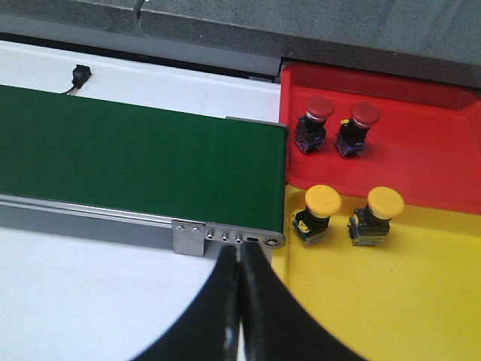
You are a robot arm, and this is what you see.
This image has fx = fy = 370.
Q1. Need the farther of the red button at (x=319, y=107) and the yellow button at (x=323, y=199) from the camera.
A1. The red button

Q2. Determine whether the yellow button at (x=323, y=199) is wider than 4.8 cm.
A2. No

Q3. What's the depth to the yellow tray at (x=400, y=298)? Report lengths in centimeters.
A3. Approximately 40.2 cm

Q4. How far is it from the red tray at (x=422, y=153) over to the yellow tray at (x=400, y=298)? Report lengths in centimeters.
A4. Approximately 23.4 cm

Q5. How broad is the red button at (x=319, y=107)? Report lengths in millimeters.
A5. Approximately 35 mm

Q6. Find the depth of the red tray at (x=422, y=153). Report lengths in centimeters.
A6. Approximately 54.2 cm

